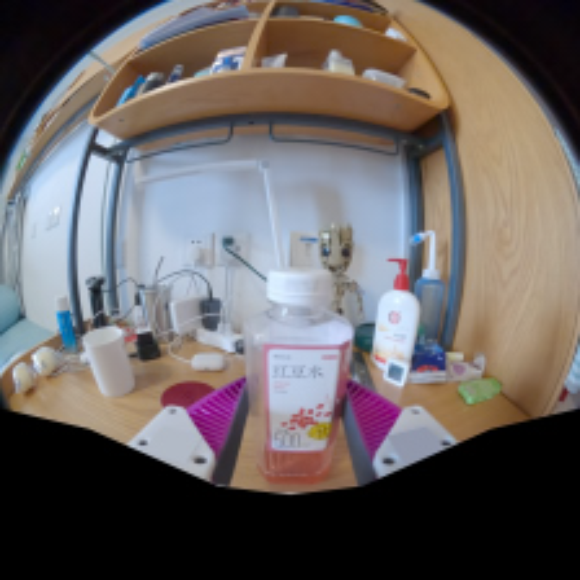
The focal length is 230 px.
The z-distance from the camera to pixel x=146, y=291 is 40.3 cm.
The distance from the camera to pixel x=125, y=226 comes out to 50.3 cm.
Measured point to point, pixel x=319, y=472 and pixel x=340, y=436 are 8.5 cm apart.
Between pixel x=255, y=182 and pixel x=340, y=436, the more distant from the lens is pixel x=255, y=182.
Relative to the camera, pixel x=376, y=291 sits at a depth of 56.9 cm.
Taking depth into account, pixel x=255, y=182 and pixel x=278, y=208 are 9.0 cm apart.
For pixel x=278, y=208 versus pixel x=319, y=472, the deeper object is pixel x=278, y=208.
